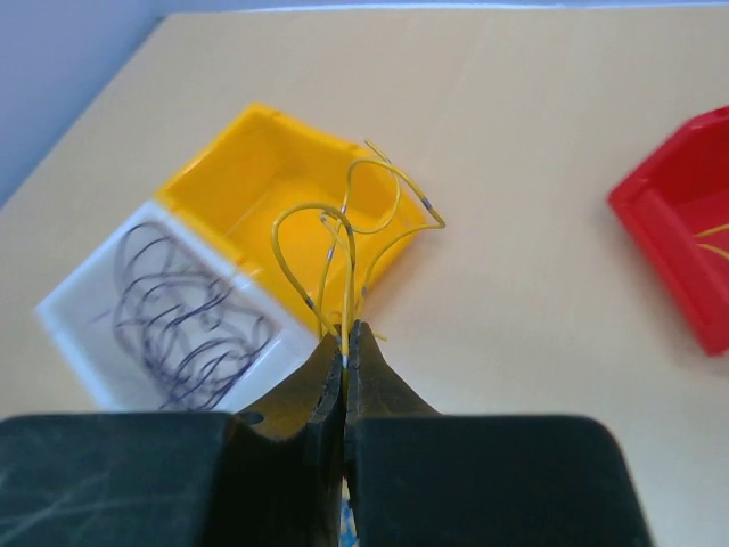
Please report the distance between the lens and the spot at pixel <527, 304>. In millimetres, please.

311 mm

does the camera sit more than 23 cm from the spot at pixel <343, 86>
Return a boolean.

true

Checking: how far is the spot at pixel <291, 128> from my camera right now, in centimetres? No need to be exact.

36 cm

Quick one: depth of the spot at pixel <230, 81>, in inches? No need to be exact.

22 in

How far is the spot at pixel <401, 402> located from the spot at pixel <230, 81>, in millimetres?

572 mm

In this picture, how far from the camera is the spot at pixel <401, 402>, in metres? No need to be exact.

0.08 m

